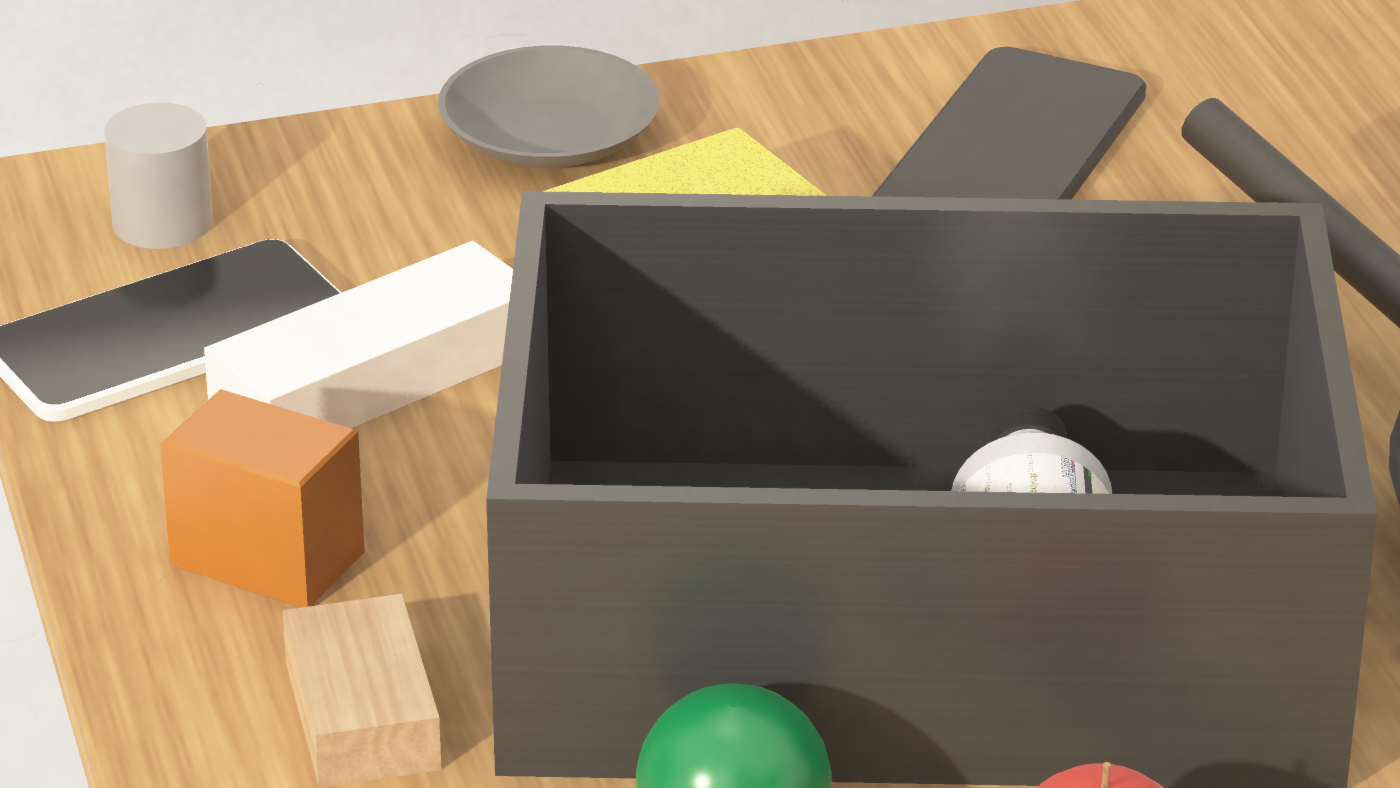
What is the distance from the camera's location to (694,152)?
1.813 meters

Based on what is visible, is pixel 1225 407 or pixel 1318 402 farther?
pixel 1225 407

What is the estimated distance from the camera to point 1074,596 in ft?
4.862

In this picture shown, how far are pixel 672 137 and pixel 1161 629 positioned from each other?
1.591ft

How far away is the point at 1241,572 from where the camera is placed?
58.05 inches

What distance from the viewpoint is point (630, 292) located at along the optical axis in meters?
1.645

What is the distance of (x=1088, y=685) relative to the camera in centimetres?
150.3

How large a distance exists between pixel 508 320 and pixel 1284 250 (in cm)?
29.7

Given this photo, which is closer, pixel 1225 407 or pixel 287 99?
pixel 1225 407

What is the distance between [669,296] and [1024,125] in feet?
0.990

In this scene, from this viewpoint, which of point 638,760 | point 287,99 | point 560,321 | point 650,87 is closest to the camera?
point 638,760

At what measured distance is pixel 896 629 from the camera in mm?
1492

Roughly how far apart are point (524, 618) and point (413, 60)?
67.8 centimetres

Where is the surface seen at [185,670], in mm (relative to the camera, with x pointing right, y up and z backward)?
(-188, -101, -1583)

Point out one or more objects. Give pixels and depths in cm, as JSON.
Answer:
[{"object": "bowl", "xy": [548, 105], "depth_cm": 191.5}, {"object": "cylinder", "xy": [159, 175], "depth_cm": 180.3}]

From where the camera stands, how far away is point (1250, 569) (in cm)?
147.4

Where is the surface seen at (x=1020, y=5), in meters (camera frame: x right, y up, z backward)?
(0.163, 0.198, -2.208)

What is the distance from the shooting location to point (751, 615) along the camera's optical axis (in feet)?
4.889
